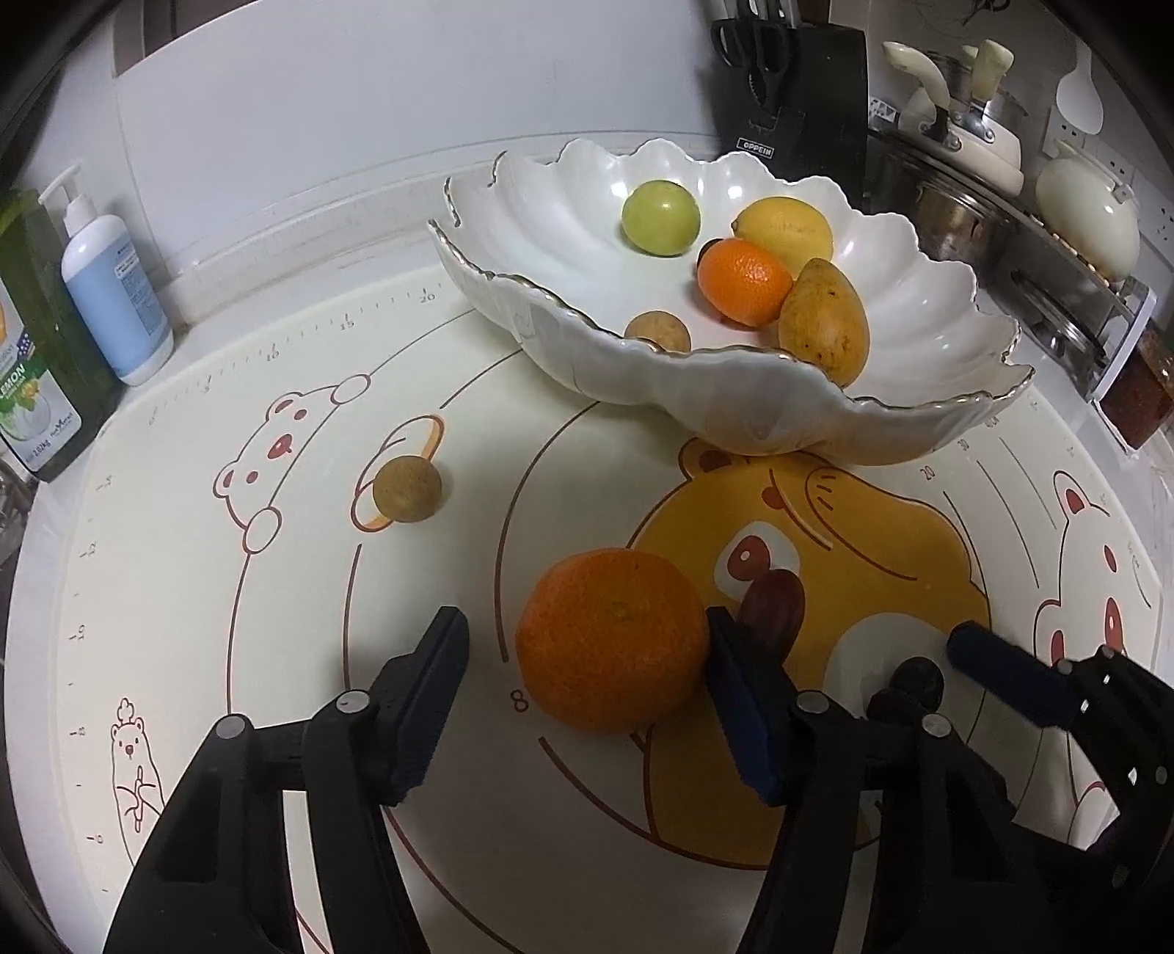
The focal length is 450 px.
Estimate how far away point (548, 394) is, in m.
0.184
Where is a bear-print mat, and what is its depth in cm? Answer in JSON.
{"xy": [221, 586], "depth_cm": 12.8}
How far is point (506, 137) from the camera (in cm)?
28.4
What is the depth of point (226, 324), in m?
0.237
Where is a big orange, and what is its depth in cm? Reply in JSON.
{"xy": [614, 637], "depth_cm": 9.2}
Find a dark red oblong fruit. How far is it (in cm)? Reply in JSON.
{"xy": [771, 610], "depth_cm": 11.4}
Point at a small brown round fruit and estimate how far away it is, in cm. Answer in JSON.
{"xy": [406, 488], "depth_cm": 13.4}
